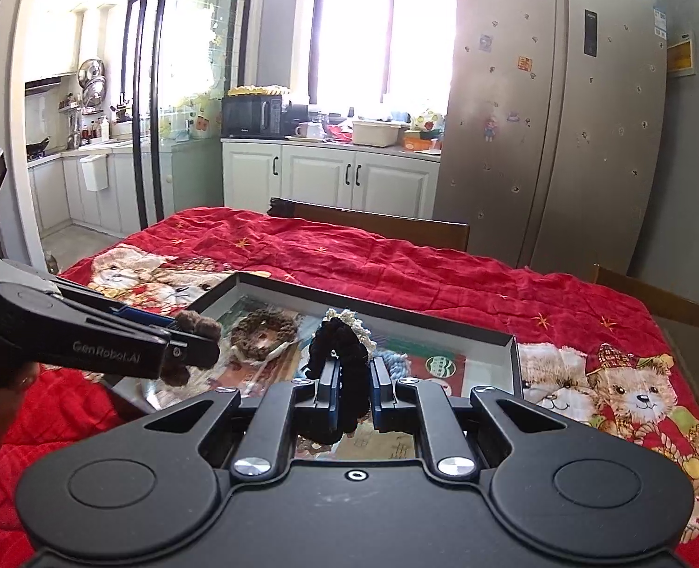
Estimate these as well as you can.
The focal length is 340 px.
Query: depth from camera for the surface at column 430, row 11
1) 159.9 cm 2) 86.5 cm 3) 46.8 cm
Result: 1
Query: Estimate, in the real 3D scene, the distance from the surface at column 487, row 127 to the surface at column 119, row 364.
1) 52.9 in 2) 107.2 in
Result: 1
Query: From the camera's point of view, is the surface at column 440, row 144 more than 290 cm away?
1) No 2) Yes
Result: 1
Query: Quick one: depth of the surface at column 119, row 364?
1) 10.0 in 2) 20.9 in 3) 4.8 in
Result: 3
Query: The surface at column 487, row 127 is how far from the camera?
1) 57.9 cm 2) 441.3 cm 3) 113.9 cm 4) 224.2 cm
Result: 3
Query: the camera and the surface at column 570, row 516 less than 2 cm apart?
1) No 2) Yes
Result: 1
